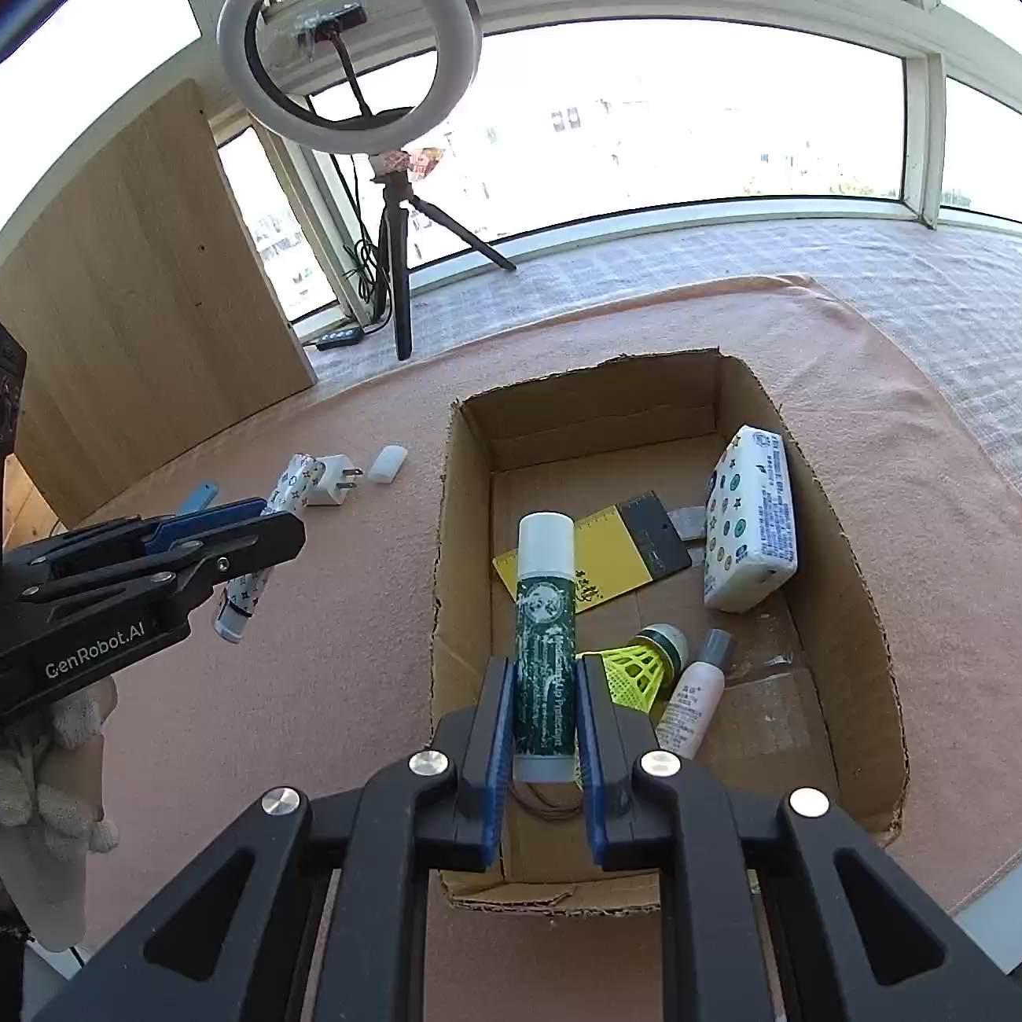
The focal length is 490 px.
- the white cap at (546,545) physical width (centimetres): 1.5
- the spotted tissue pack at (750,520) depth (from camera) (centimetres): 19.1
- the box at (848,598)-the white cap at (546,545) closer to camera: white cap
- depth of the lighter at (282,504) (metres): 0.171
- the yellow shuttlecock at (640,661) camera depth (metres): 0.197
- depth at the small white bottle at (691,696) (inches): 7.4
